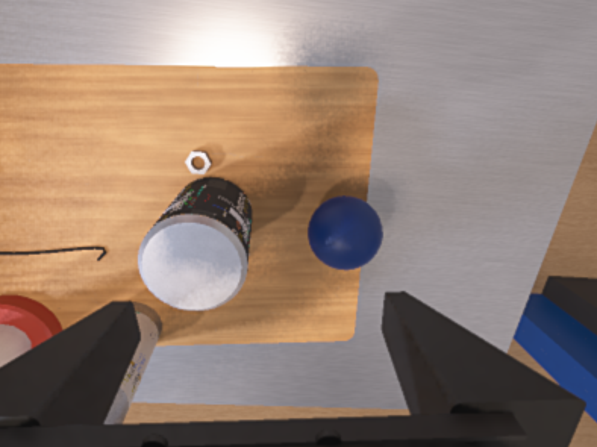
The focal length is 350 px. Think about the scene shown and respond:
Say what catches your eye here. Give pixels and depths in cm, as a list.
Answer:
- ball (344, 232): 28.5 cm
- nut (196, 168): 31.1 cm
- can (199, 246): 22.8 cm

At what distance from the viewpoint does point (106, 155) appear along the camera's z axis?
0.306m

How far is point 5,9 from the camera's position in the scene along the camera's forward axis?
0.851 feet

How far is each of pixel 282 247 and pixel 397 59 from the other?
7.85 inches

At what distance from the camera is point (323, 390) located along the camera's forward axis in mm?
430

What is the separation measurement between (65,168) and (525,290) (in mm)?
485

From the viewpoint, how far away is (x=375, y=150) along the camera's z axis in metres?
0.328

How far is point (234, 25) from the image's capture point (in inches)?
10.99

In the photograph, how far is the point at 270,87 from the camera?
29.9 cm

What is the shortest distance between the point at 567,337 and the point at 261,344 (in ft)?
4.368

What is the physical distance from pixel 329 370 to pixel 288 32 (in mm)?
359

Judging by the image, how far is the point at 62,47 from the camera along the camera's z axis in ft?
0.894

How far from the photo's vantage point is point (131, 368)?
11.65 inches

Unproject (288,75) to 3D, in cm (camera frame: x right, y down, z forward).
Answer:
(-0.9, -12.6, 29.7)

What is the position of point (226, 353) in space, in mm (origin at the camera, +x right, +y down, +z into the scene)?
(-83, 148, 398)
